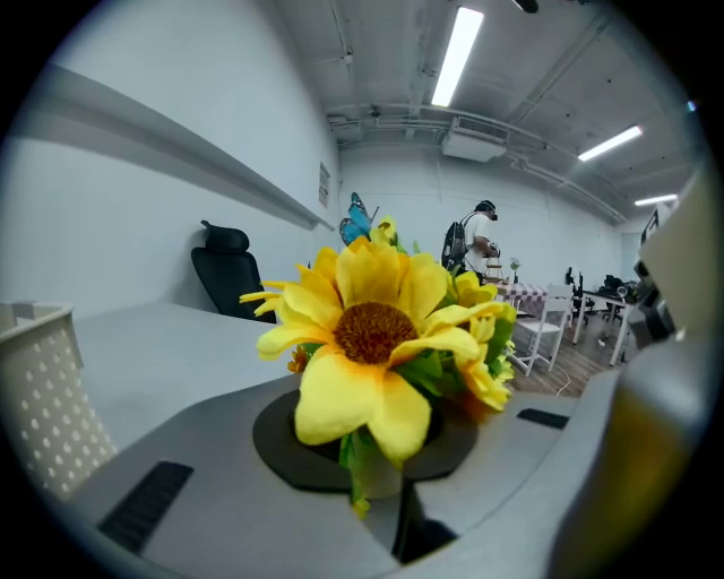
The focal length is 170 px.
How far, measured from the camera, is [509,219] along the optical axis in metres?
2.372

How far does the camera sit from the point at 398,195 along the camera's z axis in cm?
254.4

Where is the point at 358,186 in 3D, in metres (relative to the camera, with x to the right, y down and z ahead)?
(-0.026, -1.650, 2.583)

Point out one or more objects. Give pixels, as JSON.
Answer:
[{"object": "big sunflower", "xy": [368, 334]}]

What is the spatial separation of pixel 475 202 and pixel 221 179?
3340mm

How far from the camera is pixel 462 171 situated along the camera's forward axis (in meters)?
2.351

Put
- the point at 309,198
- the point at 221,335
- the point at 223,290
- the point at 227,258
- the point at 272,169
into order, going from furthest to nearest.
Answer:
the point at 309,198
the point at 272,169
the point at 227,258
the point at 223,290
the point at 221,335

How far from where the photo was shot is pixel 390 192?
2552mm

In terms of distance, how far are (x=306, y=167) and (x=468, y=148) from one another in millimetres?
2445

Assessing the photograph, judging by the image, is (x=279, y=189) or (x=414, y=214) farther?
(x=414, y=214)

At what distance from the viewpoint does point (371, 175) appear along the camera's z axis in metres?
2.536

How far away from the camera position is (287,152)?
43.57 inches

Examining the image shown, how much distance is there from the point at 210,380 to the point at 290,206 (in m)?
1.648

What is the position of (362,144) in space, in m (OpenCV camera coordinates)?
(0.050, -2.402, 2.403)

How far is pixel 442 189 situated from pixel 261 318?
306.2 cm

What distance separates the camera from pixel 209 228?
24.52 inches

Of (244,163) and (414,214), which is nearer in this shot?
(244,163)

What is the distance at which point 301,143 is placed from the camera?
128.3cm
